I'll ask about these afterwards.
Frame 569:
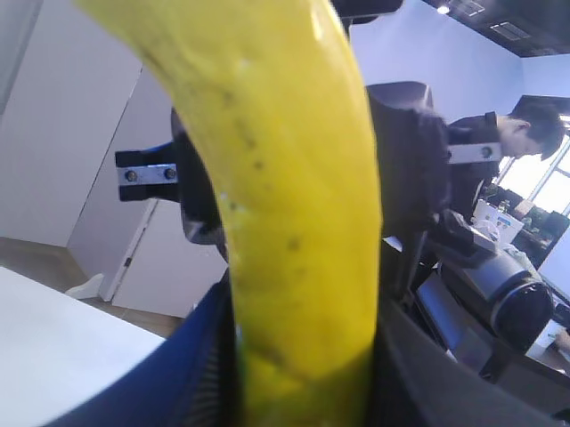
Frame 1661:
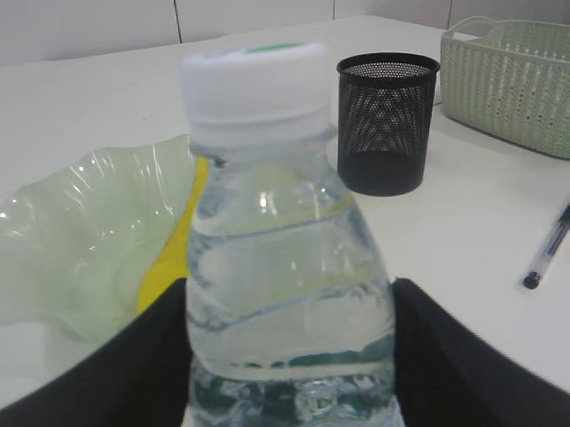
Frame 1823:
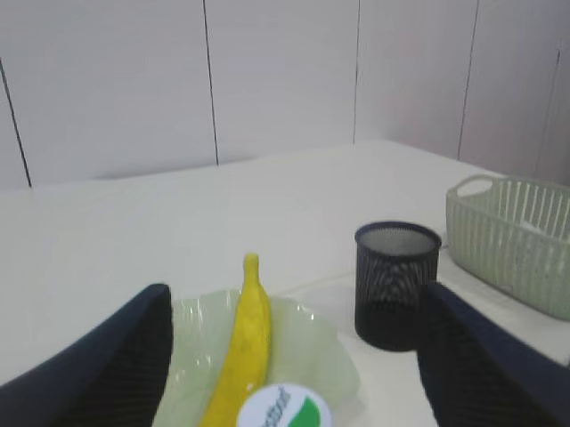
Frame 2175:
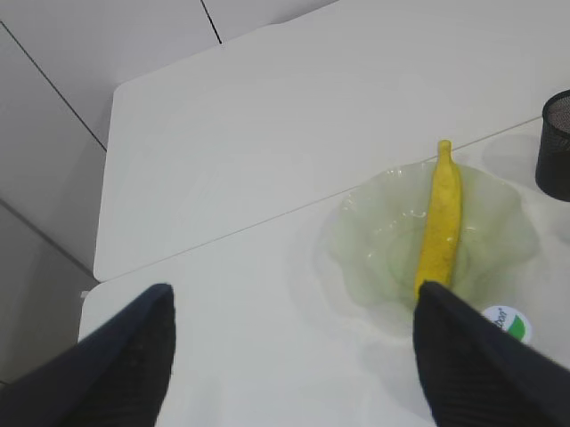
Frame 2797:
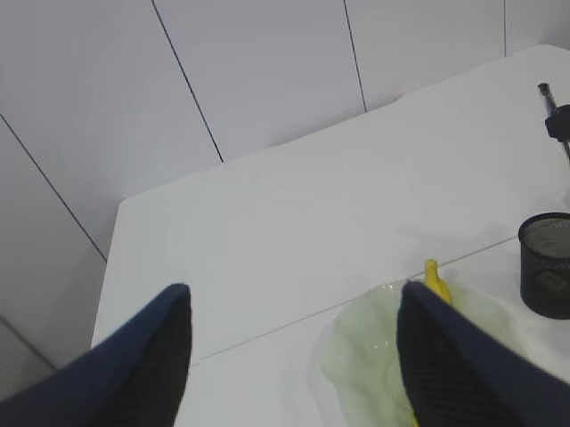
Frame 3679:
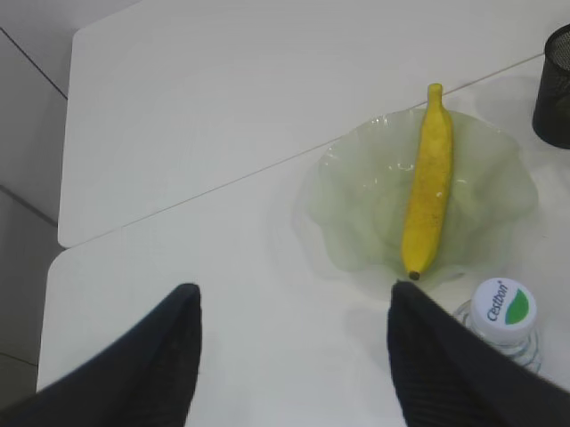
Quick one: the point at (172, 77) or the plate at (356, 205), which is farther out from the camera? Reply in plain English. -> Out of the plate at (356, 205) and the point at (172, 77), the one further from the camera is the point at (172, 77).
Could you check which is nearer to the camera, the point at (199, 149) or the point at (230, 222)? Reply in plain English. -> Between the point at (230, 222) and the point at (199, 149), the nearer to the camera turns out to be the point at (230, 222).
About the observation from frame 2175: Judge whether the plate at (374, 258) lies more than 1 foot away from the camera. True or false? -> True.
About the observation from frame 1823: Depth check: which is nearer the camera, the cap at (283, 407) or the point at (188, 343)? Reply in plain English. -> Looking at the cap at (283, 407) and the point at (188, 343), the camera sits closer to the cap at (283, 407).
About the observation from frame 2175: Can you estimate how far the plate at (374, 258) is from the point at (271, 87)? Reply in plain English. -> The estimated distance from the plate at (374, 258) to the point at (271, 87) is 1.5 feet.
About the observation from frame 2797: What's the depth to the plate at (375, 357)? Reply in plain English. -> The camera sees the plate at (375, 357) at a depth of 1.8 feet.
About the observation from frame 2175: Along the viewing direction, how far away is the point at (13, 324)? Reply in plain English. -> The depth of the point at (13, 324) is 3.8 feet.
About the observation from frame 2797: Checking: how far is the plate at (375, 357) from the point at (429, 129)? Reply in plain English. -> The vector from the plate at (375, 357) to the point at (429, 129) has a length of 2.0 feet.
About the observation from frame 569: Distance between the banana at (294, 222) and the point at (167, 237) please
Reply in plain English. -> The 3D distance between the banana at (294, 222) and the point at (167, 237) comes to 5.8 feet.
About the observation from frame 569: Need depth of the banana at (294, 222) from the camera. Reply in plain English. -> Relative to the camera, the banana at (294, 222) sits at a depth of 0.3 feet.
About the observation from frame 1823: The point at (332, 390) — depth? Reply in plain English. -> The camera is separated from the point at (332, 390) by 1.1 feet.
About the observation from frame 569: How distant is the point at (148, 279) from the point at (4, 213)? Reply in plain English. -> Measured point to point, the point at (4, 213) and the point at (148, 279) are 2.1 feet apart.
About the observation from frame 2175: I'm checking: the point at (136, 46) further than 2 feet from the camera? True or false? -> True.
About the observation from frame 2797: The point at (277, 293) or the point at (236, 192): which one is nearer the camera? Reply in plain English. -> Measured from the camera, the closer of the point at (277, 293) and the point at (236, 192) is the point at (277, 293).
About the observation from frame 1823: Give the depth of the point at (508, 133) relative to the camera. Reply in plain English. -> Measured from the camera, the point at (508, 133) is 4.9 feet away.
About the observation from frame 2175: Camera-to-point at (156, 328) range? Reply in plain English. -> The camera sees the point at (156, 328) at a depth of 0.3 feet.
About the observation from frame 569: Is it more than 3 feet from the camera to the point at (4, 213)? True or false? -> True.
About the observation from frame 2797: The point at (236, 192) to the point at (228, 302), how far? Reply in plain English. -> distance from the point at (236, 192) to the point at (228, 302) is roughly 1.1 feet
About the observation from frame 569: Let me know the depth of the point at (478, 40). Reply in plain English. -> Measured from the camera, the point at (478, 40) is 10.4 feet away.
